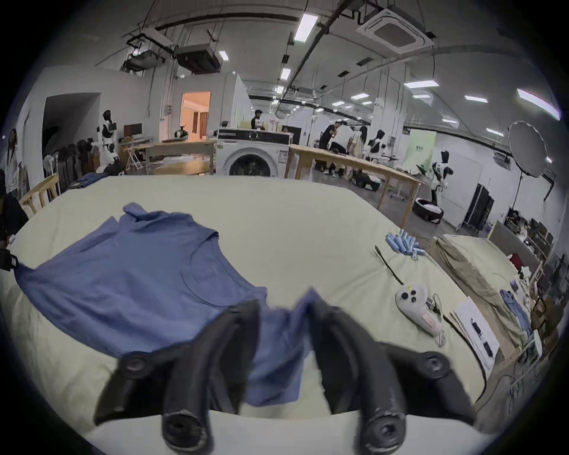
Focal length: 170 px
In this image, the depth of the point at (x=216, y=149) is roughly 1.19 meters.
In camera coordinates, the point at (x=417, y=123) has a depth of 4.63 meters.
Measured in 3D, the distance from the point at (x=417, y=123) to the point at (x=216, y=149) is 7.87 meters.
